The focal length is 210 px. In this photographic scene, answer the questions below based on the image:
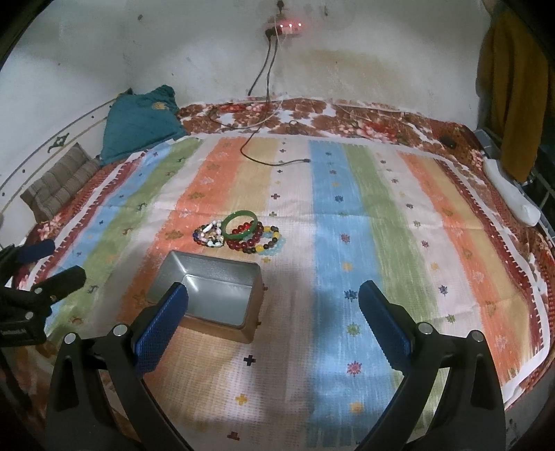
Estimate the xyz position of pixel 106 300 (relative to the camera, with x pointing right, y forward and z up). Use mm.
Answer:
(-304, 273, -130)

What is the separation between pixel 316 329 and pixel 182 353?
18.8cm

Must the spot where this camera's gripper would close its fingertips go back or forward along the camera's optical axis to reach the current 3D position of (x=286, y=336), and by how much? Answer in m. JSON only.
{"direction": "forward", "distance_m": 0.130}

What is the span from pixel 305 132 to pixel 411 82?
0.67 m

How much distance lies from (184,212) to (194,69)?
0.92m

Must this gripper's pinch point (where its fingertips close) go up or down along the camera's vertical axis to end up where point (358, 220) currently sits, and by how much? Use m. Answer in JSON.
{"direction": "up", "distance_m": 0.050}

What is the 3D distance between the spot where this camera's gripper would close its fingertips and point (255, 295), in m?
0.14

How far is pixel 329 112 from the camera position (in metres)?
0.83

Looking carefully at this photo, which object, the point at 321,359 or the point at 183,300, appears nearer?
the point at 183,300

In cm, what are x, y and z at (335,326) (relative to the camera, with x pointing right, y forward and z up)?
(8.1, 26.6, -13.8)

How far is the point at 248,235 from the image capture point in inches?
14.93

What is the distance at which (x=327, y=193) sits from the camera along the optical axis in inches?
18.71

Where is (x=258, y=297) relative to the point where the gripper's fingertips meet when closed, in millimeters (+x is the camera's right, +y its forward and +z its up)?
(-26, 149, -58)

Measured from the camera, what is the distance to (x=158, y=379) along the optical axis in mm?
197

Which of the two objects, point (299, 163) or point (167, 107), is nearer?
point (299, 163)

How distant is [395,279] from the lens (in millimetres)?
317

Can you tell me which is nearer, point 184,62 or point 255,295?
point 255,295

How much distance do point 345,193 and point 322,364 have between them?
370 mm

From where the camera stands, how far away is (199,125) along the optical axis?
83.1 centimetres

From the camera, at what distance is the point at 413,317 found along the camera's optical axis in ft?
0.85

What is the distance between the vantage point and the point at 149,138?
2.339 ft

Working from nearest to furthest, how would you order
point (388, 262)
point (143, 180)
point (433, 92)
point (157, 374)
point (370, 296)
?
1. point (370, 296)
2. point (157, 374)
3. point (388, 262)
4. point (143, 180)
5. point (433, 92)

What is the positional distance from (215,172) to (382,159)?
0.53 meters

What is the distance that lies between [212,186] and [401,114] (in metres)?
0.95

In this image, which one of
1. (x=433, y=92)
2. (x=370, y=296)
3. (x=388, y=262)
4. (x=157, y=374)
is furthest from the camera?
(x=433, y=92)

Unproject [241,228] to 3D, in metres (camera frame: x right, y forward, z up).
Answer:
(-0.068, 0.404, -0.003)

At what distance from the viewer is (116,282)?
30.4cm
